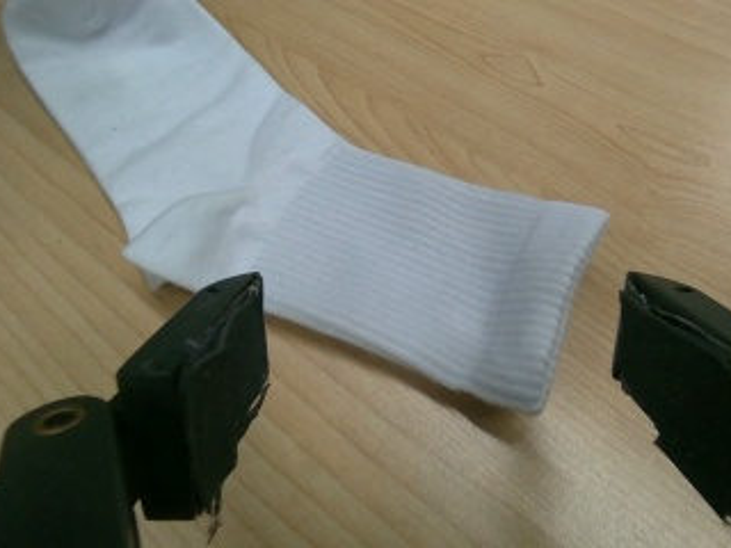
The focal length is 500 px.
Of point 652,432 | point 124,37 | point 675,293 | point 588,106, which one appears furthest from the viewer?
point 124,37

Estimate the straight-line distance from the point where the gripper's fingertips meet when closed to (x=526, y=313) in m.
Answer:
0.041

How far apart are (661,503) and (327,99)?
192mm

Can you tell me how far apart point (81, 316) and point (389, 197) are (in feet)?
0.382

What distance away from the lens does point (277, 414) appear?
6.16 inches

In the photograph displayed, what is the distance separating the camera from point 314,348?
6.50 inches

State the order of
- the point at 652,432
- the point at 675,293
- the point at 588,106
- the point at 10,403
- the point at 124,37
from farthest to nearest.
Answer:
the point at 124,37 → the point at 588,106 → the point at 10,403 → the point at 652,432 → the point at 675,293

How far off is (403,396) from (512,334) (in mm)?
40

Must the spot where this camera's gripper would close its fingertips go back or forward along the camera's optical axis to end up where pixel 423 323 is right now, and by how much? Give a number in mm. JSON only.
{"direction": "forward", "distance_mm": 41}

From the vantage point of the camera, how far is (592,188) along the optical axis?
18.2 cm

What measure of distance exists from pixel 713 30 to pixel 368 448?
23.7 centimetres

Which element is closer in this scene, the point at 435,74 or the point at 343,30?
the point at 435,74

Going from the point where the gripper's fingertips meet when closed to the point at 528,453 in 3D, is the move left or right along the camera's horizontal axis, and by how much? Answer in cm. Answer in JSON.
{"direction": "right", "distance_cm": 3.1}

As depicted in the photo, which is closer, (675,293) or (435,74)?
(675,293)

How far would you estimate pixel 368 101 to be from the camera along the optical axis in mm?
215

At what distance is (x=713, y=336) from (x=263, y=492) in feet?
0.406

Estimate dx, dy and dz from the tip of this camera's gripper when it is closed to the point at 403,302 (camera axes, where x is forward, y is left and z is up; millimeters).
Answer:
(46, 4, -3)

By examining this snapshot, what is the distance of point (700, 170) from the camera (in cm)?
18.1

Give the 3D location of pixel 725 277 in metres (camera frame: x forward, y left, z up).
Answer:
(0.160, -0.122, -0.001)

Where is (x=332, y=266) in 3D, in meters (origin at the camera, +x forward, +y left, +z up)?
(0.166, 0.011, 0.003)

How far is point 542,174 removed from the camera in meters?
0.187

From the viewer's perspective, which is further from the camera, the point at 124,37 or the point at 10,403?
the point at 124,37

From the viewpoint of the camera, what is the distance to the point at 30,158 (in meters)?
0.220

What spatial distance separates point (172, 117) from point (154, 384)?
175 millimetres

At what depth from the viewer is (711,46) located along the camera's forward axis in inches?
8.27

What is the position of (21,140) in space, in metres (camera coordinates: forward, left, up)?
(0.226, 0.150, 0.058)

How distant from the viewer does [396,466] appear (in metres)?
0.145
